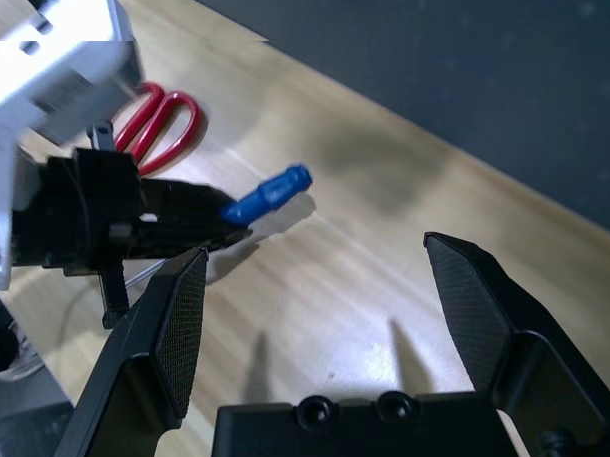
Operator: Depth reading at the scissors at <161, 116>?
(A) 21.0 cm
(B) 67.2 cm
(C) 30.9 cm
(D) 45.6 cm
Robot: (C) 30.9 cm
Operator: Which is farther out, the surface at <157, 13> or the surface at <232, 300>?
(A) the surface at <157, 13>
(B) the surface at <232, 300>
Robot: (A) the surface at <157, 13>
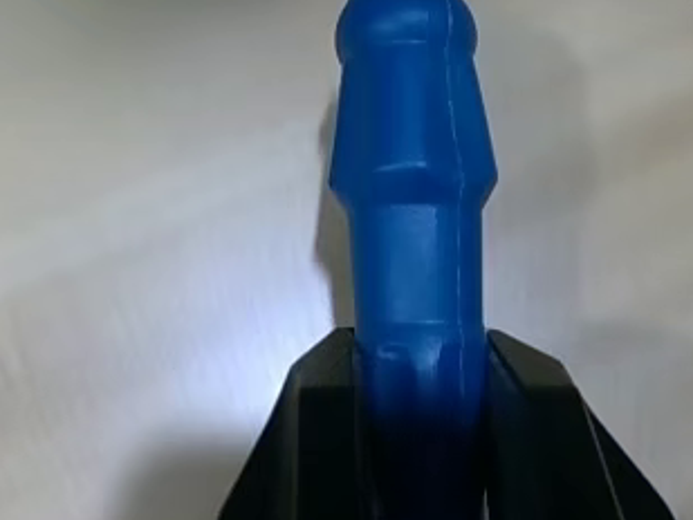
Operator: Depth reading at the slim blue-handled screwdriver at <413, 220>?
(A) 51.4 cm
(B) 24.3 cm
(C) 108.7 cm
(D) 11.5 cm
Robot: (D) 11.5 cm
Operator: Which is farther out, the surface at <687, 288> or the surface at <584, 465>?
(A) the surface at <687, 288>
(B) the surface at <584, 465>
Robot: (A) the surface at <687, 288>
